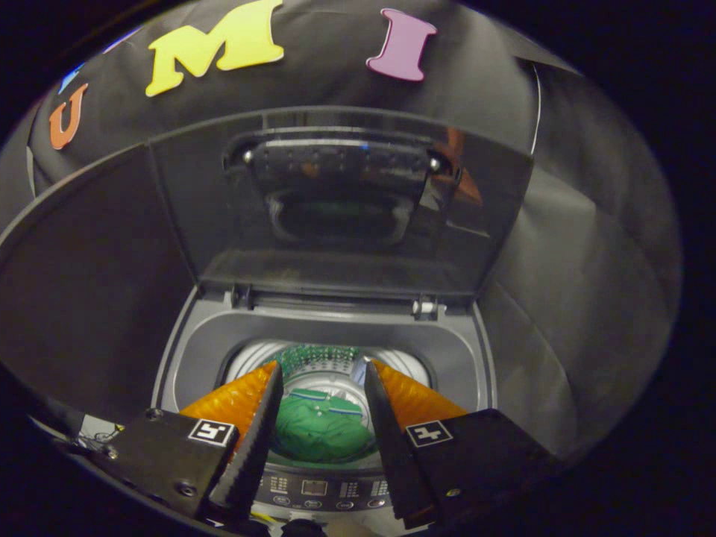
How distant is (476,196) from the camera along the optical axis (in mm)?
214

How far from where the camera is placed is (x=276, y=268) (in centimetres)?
26.8

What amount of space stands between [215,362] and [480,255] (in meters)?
0.35

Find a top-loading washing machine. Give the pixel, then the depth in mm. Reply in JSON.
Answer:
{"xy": [195, 358], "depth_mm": 206}

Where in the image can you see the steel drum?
(323, 365)

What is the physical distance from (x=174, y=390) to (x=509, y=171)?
43.4 centimetres

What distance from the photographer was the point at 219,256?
252 millimetres

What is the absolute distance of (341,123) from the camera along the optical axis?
16.5 cm

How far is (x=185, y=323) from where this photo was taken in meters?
0.23

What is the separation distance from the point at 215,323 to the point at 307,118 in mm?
270

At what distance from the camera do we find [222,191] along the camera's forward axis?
19.7 cm

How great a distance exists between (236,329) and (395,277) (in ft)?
0.67

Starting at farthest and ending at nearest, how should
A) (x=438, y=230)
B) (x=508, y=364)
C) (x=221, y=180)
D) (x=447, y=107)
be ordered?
(x=508, y=364)
(x=447, y=107)
(x=438, y=230)
(x=221, y=180)

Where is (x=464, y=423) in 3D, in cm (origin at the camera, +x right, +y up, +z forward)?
(4.5, -7.0, 6.9)

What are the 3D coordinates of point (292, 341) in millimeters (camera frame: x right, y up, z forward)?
(-80, -106, 280)

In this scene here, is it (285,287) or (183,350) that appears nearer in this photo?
(183,350)

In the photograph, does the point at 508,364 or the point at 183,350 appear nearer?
the point at 183,350

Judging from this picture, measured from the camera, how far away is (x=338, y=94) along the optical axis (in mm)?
384

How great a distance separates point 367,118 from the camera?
0.16 meters

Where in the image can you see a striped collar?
(344, 410)
